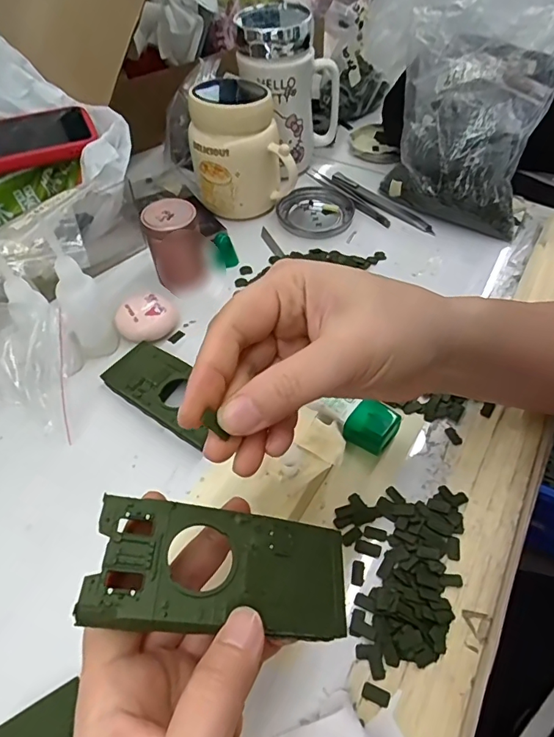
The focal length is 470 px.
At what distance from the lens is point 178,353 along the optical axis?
15.36 inches

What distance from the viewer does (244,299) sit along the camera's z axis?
0.192 meters

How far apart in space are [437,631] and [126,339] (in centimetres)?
30.7

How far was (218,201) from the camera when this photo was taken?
1.557 feet

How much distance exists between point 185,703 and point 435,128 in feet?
1.612

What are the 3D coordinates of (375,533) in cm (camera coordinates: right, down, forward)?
(6.2, 10.4, 28.7)

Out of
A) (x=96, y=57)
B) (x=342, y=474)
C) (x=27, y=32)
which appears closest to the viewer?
(x=342, y=474)

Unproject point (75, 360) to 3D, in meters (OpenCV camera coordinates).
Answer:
(-0.159, -0.005, 0.379)

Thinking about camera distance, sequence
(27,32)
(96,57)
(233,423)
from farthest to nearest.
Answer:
(27,32) > (96,57) > (233,423)

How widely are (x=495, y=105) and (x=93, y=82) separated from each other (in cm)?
39.2

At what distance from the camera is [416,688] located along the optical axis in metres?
0.236

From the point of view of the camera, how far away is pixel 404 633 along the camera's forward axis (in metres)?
0.246

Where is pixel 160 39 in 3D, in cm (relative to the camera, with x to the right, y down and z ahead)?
(-12.7, -36.0, 53.4)

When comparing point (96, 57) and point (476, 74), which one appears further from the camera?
point (96, 57)

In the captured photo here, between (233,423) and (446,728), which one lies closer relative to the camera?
(233,423)

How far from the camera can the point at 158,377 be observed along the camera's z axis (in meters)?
0.348

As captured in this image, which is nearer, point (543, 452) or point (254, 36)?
point (543, 452)

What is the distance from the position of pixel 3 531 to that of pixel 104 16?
1.551 feet

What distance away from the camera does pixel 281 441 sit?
194 mm

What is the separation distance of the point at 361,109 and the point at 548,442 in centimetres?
49.7

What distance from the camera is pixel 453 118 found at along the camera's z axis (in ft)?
1.484

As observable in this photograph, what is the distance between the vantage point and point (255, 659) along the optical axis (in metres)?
0.158

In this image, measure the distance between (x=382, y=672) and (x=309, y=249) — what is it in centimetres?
35.7
